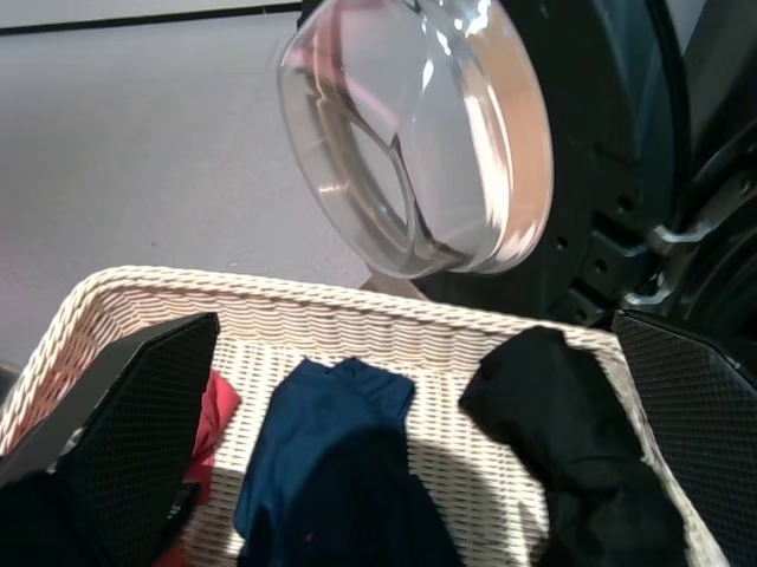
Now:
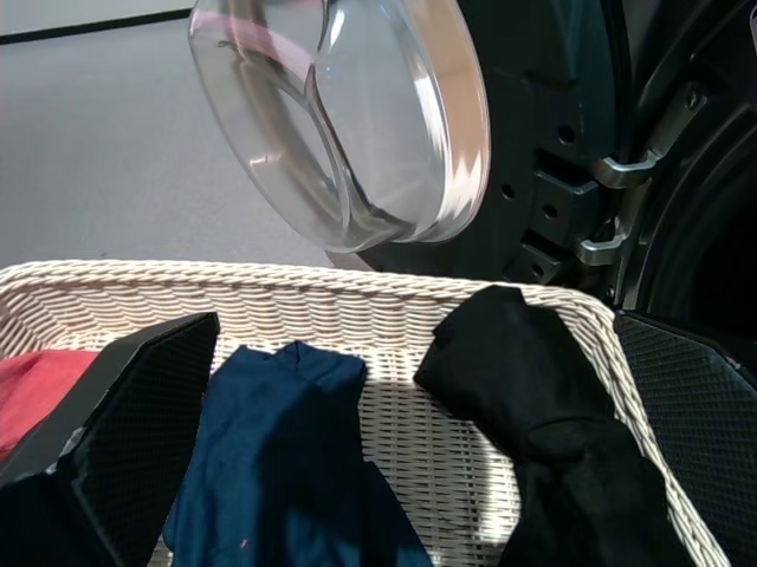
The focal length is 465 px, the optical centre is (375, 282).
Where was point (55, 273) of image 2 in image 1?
[146, 278]
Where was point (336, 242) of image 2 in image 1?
[393, 268]
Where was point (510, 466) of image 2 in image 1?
[541, 491]
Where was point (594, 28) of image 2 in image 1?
[660, 116]
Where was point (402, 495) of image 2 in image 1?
[442, 508]
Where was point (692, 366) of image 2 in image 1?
on the gripper
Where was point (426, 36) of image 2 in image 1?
[503, 100]
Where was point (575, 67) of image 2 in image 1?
[640, 149]
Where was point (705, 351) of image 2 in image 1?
on the gripper
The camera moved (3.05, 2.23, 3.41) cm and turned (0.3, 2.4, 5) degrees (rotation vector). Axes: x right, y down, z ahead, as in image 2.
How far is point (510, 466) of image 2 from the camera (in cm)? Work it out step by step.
In image 1: (541, 491)
Lens distortion: small
Without the rotation = (541, 491) rotated by (-0.3, -2.4, -5) degrees = (537, 477)
Parallax in x = 537 - 510 = 27 px
Pixels from centre = 537 - 375 = 162 px
Depth = (focal length * move right - pixels from centre * move ahead) / parallax = (465 * 3.05 - 162 * 3.41) / 27 = (1418.25 - 552.42) / 27 = 865.83 / 27 = 32.1 cm
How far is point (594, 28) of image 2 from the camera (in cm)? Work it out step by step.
In image 1: (660, 116)
Lens distortion: small
Without the rotation = (660, 116) rotated by (-0.3, -2.4, -5) degrees = (618, 100)
Parallax in y = 100 - 28 = 72 px
Pixels from centre = 100 - 282 = -182 px
Depth = (focal length * move down - pixels from centre * move ahead) / parallax = (465 * 2.23 - (-182) * 3.41) / 72 = (1036.95 - (-620.62)) / 72 = 1657.57 / 72 = 23.0 cm
